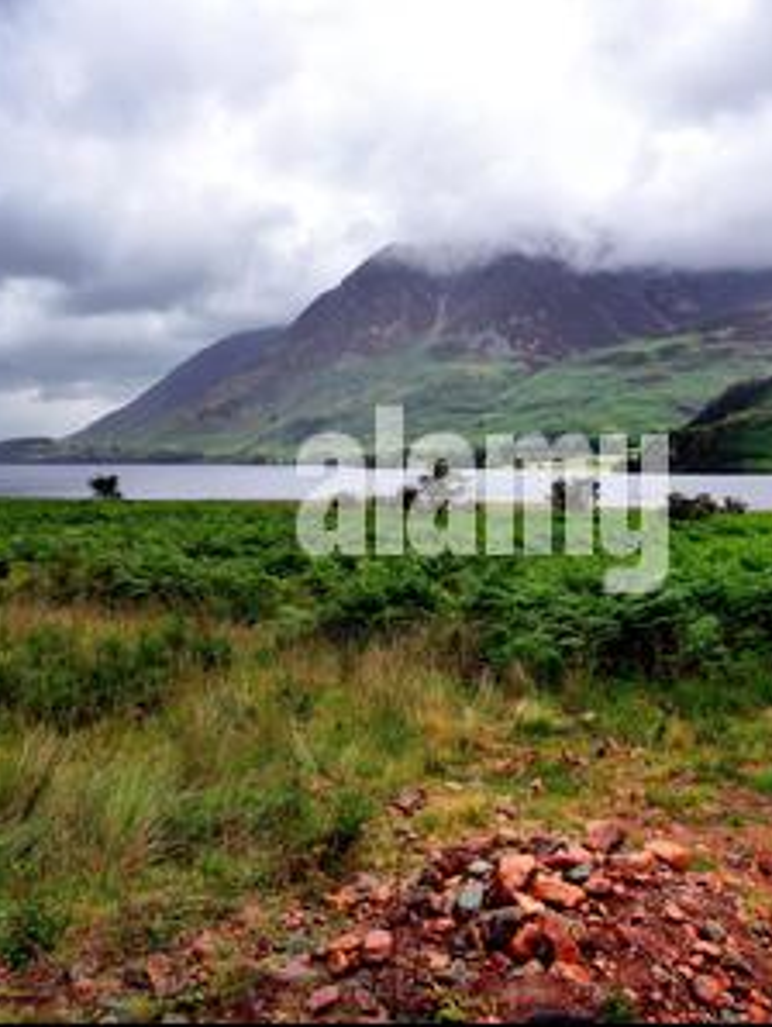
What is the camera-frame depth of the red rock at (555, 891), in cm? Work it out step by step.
Edge pixels: (534, 878), (582, 904)
Real size parallel to the image plane ≈ 36.5 cm
Size in pixels = √((582 − 534)² + (904 − 878)²) = 55 px
Focal length ≈ 850 px
Distance = focal length × real size ÷ size in pixels = 850 × 36.5 ÷ 55 = 564.1 cm
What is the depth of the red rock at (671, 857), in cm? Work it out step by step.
Edge pixels: (645, 844), (691, 864)
Real size parallel to the image plane ≈ 38.4 cm
Size in pixels = √((691 − 645)² + (864 − 844)²) = 50 px
Distance = focal length × real size ÷ size in pixels = 850 × 38.4 ÷ 50 = 652.8 cm
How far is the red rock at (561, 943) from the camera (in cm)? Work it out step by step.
Edge pixels: (556, 917), (568, 964)
Real size parallel to the image plane ≈ 29.8 cm
Size in pixels = √((568 − 556)² + (964 − 917)²) = 49 px
Distance = focal length × real size ÷ size in pixels = 850 × 29.8 ÷ 49 = 516.9 cm
